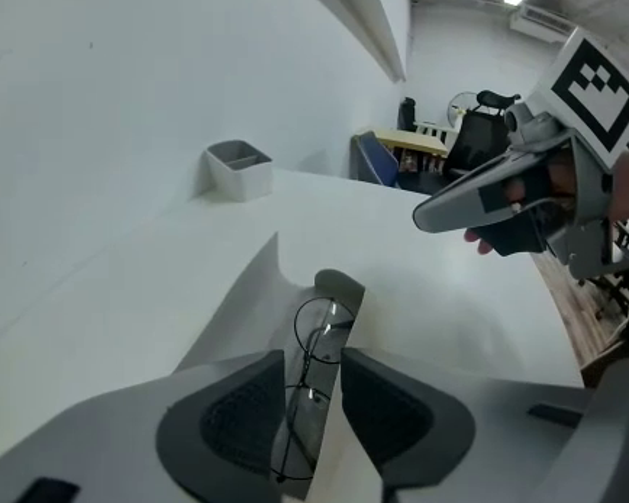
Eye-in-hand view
* **depth of the spot at pixel (302, 160) (meters):** 0.75
* **depth of the case located at (242, 308) (meters):** 0.15
* **depth of the spot at pixel (442, 64) (meters):** 2.53
* **depth of the spot at pixel (441, 171) (meters):** 1.35
* **depth of the spot at pixel (431, 181) (meters):** 1.27
* **depth of the spot at pixel (468, 331) (meters):** 0.18
